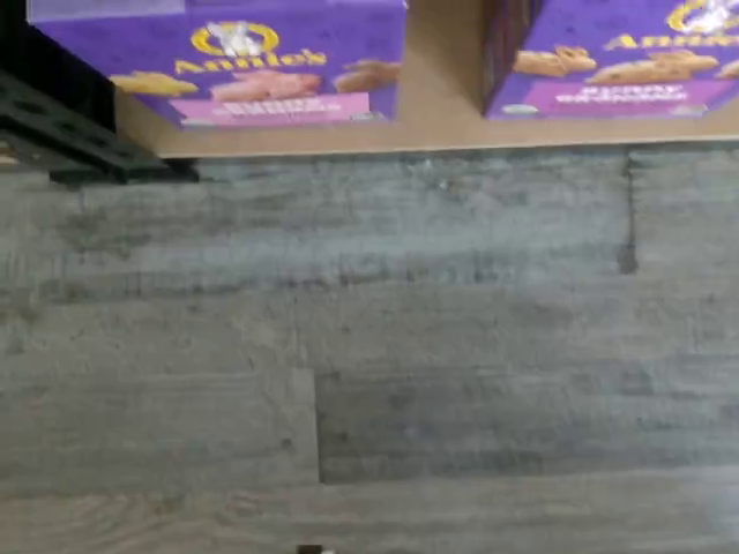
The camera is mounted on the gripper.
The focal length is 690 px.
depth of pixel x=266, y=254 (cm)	52.2
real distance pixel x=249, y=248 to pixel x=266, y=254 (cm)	1.3
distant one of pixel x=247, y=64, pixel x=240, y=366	pixel x=240, y=366
